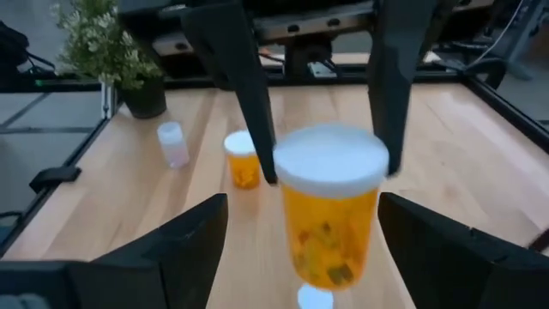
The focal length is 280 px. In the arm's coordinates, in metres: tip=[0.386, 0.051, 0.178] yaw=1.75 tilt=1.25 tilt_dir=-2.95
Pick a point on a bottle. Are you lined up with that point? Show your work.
Bottle: at (304, 202)
Spot straight below the gripper: (302, 203)
Error right in the image ~ 0.000 m
Error up in the image ~ -0.003 m
Image right, in the arm's axes = (cos(yaw), sin(yaw)) = (cos(1.75), sin(1.75)) = (-0.178, 0.984)
Image up, in the arm's axes = (-sin(yaw), cos(yaw)) = (-0.984, -0.178)
Move = error right * image right + error up * image up = 0.000 * (-0.178, 0.984) + (-0.003) * (-0.984, -0.178) = (0.003, 0.001) m
New position = tip + move = (0.386, 0.051) + (0.003, 0.001) = (0.389, 0.052) m
Distance to move = sqrt(0.003**2 + 0.001**2) = 0.003 m
Lined up (within 0.02 m)? 0.003 < 0.02, so yes
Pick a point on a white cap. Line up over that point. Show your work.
White cap: at (331, 158)
Spot straight below the gripper: (302, 203)
Error right in the image ~ 0.011 m
Error up in the image ~ 0.007 m
Image right, in the arm's axes = (cos(yaw), sin(yaw)) = (cos(1.75), sin(1.75)) = (-0.178, 0.984)
Image up, in the arm's axes = (-sin(yaw), cos(yaw)) = (-0.984, -0.178)
Move = error right * image right + error up * image up = 0.011 * (-0.178, 0.984) + 0.007 * (-0.984, -0.178) = (-0.009, 0.010) m
New position = tip + move = (0.386, 0.051) + (-0.009, 0.010) = (0.377, 0.061) m
Distance to move = sqrt((-0.009)**2 + 0.010**2) = 0.013 m
Lined up already (within 0.02 m)? 0.013 < 0.02, so yes
